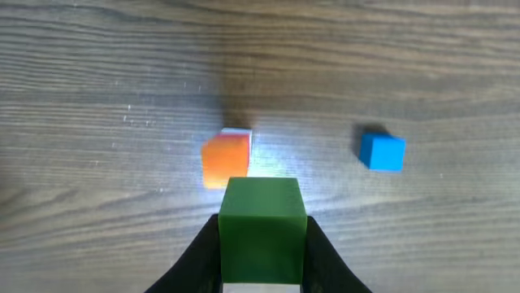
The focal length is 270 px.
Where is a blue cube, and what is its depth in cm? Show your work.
Location: (382, 152)
Endpoints: (359, 149), (404, 154)
Size in pixels = √((404 - 359)² + (154 - 149)²) = 45 px
Real size ≈ 3.6 cm
Distance = focal length × real size / size in pixels = 270 × 3.6 / 45 = 21.6 cm
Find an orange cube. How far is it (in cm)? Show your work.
Location: (225, 159)
Endpoints: (200, 157), (248, 159)
Size in pixels = √((248 - 200)² + (159 - 157)²) = 48 px
Real size ≈ 3.1 cm
Distance = focal length × real size / size in pixels = 270 × 3.1 / 48 = 17.4 cm
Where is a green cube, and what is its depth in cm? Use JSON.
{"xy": [262, 219], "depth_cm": 8.3}
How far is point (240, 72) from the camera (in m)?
0.23
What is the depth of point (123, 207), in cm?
25.6
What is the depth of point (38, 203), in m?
0.26
